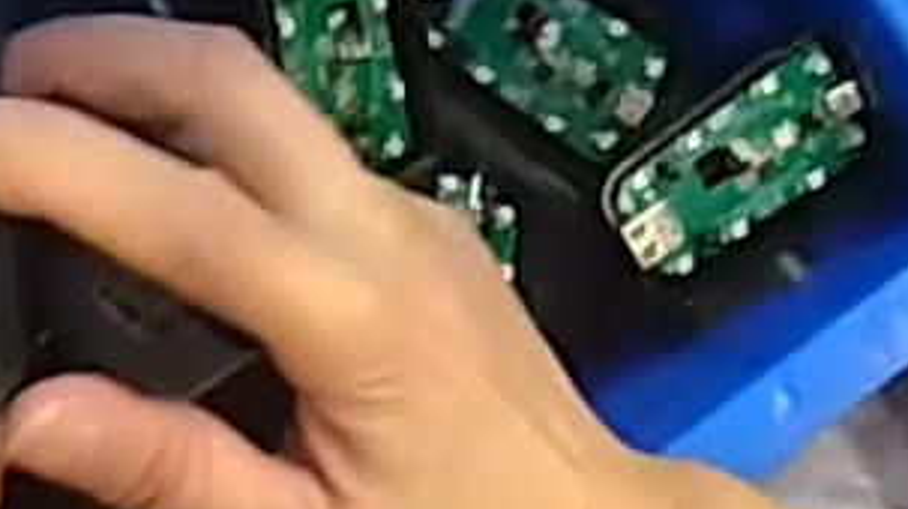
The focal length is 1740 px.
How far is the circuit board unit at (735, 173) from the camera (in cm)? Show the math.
Endpoints: (623, 246), (857, 79)
Physical size ≈ 6.9 cm
Apparent size = √((857 - 623)² + (246 - 79)²) = 287 px
Distance = focal length · physical size / apparent size = 1740 · 6.9 / 287 = 41.8 cm
